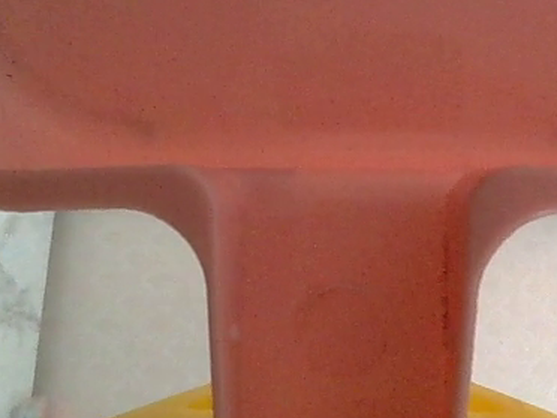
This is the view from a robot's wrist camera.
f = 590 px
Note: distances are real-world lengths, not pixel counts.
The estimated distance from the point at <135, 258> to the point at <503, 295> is fifty-seven centimetres.
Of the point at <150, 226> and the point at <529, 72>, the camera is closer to the point at <529, 72>.
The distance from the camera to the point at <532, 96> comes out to eight centimetres.
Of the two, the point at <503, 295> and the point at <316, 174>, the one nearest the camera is the point at <316, 174>.
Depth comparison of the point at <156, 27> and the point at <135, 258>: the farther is the point at <135, 258>.
